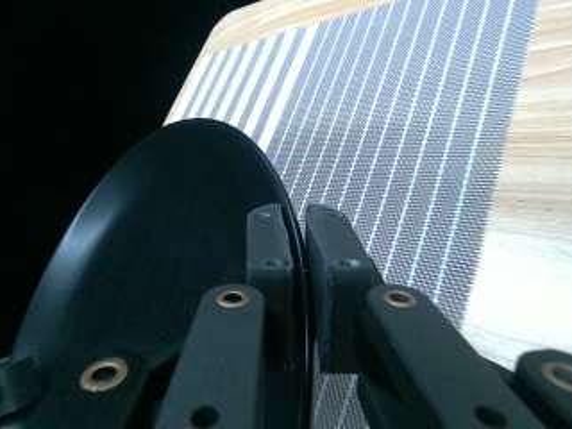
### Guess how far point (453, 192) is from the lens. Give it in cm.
19.2 cm

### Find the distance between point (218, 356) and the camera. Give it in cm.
5.4 cm

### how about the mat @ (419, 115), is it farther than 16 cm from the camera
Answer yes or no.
yes

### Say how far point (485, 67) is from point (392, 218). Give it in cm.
9.6 cm

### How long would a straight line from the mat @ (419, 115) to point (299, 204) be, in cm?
8.5 cm

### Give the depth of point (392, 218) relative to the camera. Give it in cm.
20.4 cm

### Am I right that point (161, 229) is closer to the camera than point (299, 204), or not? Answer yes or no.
yes

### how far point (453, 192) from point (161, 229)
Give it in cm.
14.3 cm

